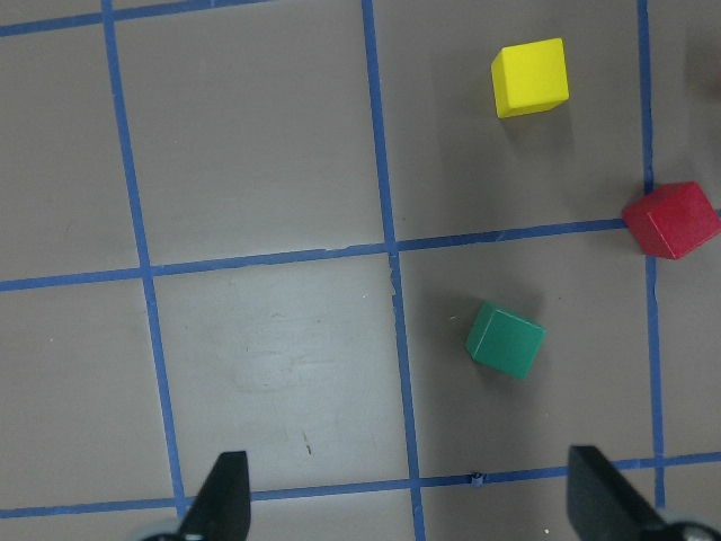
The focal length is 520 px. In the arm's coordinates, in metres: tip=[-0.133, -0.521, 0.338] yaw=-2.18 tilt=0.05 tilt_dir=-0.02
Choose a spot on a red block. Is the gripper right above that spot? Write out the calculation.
Red block: at (674, 219)
Where the gripper would land: (389, 306)
Offset right in the image ≈ 0.239 m
Offset up in the image ≈ 0.077 m
Image right, in the arm's axes = (cos(yaw), sin(yaw)) = (cos(-2.18), sin(-2.18)) = (-0.572, -0.820)
Image up, in the arm's axes = (-sin(yaw), cos(yaw)) = (0.820, -0.572)
Move = offset right · image right + offset up · image up = 0.239 · (-0.572, -0.820) + 0.077 · (0.820, -0.572) = (-0.074, -0.240) m
New position = tip + move = (-0.133, -0.521) + (-0.074, -0.240) = (-0.207, -0.761) m
Length of the move = √((-0.074)² + (-0.240)²) = 0.251 m
Lined up (within 0.02 m)? 0.251 ≥ 0.02, so no
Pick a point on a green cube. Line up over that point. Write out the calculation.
Green cube: at (504, 340)
Where the gripper would land: (389, 306)
Offset right in the image ≈ 0.098 m
Offset up in the image ≈ -0.025 m
Image right, in the arm's axes = (cos(yaw), sin(yaw)) = (cos(-2.18), sin(-2.18)) = (-0.572, -0.820)
Image up, in the arm's axes = (-sin(yaw), cos(yaw)) = (0.820, -0.572)
Move = offset right · image right + offset up · image up = 0.098 · (-0.572, -0.820) + (-0.025) · (0.820, -0.572) = (-0.077, -0.066) m
New position = tip + move = (-0.133, -0.521) + (-0.077, -0.066) = (-0.210, -0.587) m
Length of the move = √((-0.077)² + (-0.066)²) = 0.101 m
Lined up to begin with (within 0.02 m)? 0.101 ≥ 0.02, so no
